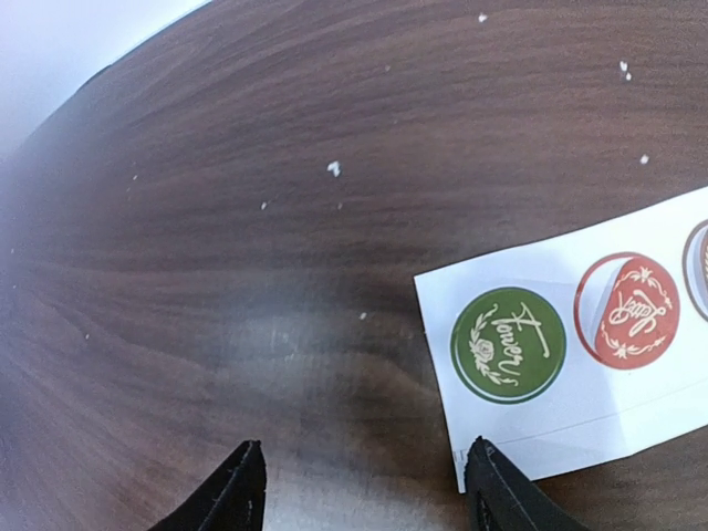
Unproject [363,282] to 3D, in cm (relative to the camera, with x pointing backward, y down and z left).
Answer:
(-11.9, 0.6, -0.1)

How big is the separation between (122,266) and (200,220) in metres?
0.065

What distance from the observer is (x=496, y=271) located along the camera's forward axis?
103mm

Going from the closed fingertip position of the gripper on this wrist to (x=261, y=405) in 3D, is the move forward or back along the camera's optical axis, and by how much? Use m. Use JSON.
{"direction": "forward", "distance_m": 0.033}

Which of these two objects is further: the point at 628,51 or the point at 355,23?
the point at 355,23

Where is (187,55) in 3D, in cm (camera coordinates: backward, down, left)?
(-19.7, -13.2, 11.0)

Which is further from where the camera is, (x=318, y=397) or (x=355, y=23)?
(x=355, y=23)

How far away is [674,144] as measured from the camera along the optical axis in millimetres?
86

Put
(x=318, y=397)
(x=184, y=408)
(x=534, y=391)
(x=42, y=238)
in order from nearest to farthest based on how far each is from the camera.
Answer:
(x=534, y=391)
(x=318, y=397)
(x=184, y=408)
(x=42, y=238)

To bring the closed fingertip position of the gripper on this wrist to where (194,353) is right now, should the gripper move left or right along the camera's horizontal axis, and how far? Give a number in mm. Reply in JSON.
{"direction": "left", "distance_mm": 70}

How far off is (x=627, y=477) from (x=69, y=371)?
28.9 centimetres

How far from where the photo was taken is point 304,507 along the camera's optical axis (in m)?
0.111

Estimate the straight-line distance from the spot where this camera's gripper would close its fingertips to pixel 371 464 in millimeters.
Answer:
16

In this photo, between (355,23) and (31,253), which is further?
(31,253)

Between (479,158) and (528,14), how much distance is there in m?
0.069

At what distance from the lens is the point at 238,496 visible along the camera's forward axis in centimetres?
7.1

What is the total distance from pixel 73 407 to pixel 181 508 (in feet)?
0.646

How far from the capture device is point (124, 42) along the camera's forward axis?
26.6cm

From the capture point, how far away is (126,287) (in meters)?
0.170

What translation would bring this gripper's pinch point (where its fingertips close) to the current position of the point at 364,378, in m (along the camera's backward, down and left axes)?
(-0.020, -0.019, 0.000)

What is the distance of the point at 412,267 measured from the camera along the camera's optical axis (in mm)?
113

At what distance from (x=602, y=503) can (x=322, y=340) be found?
0.102m

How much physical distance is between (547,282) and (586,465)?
5.4cm

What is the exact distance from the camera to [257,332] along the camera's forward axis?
0.131 m

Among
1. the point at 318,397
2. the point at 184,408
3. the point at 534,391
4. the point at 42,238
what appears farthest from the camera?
the point at 42,238

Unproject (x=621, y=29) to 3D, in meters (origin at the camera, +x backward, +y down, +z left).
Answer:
(-0.097, -0.088, -0.098)

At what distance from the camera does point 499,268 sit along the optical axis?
0.102 m
